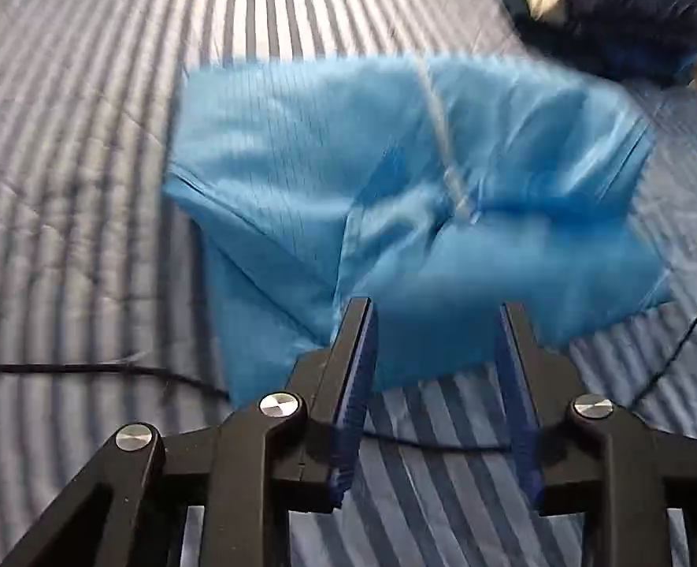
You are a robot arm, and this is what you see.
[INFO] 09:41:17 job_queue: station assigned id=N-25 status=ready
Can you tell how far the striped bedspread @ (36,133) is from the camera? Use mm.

298 mm.

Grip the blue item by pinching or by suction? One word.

Pinching

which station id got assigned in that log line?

The assigned station id is N-25.

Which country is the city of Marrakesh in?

Morocco

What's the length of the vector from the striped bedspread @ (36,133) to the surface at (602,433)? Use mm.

381 mm.

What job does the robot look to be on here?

It looks to be handling or folding a piece of cloth.

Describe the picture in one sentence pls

Two black gripper fingers reach toward a crumpled blue cloth on a striped grey fabric surface, with a black cable running underneath the cloth.

